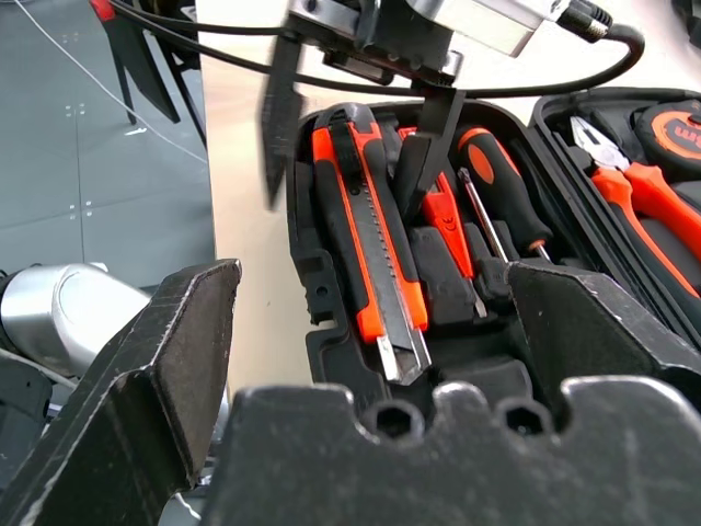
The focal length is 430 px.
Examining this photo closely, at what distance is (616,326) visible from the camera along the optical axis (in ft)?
0.215

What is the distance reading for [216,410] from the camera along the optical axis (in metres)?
0.081

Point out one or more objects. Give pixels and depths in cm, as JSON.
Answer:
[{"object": "utility knife", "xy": [372, 252], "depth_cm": 19.9}]

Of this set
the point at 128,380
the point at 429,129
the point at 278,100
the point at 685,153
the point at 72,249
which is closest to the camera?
the point at 128,380

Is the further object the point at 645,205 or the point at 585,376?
the point at 645,205

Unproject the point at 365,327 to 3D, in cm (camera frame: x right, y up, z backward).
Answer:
(0.8, -2.8, -17.8)

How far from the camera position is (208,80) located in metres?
0.317

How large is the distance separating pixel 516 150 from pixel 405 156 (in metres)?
0.080

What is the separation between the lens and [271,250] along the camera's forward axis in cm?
23.1

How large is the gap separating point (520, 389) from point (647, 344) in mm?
116

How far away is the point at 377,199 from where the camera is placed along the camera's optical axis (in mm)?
214

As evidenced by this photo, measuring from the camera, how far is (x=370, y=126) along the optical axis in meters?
0.236

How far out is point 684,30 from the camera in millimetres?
399

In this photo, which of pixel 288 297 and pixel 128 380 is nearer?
pixel 128 380

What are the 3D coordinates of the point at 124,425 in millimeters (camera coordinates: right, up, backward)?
(-30, -22, -58)

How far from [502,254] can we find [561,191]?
0.052m

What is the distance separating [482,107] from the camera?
26.7 centimetres

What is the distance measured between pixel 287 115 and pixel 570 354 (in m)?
0.142
